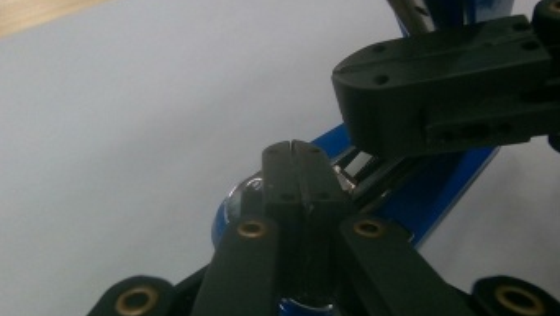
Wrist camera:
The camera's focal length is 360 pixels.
How far does the camera sit from pixel (205, 23)? In m, please. Return JSON. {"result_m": 0.218}
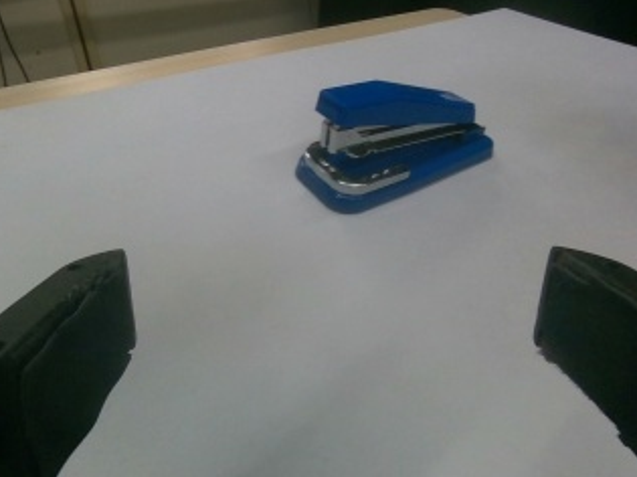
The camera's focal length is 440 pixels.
How far does the camera sit from pixel (482, 140)? In m, please. Return JSON. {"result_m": 0.303}
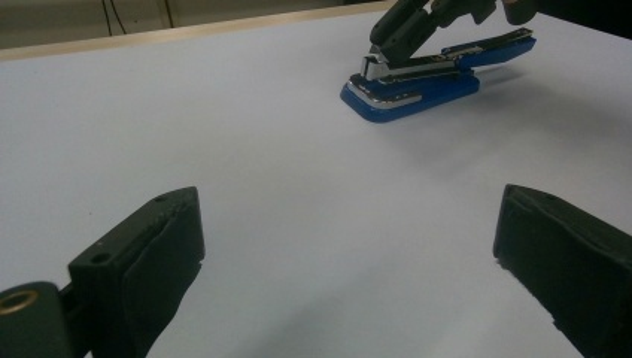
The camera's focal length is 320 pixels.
How far does the camera sit from pixel (158, 227)? In m, please. Return JSON. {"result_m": 0.072}
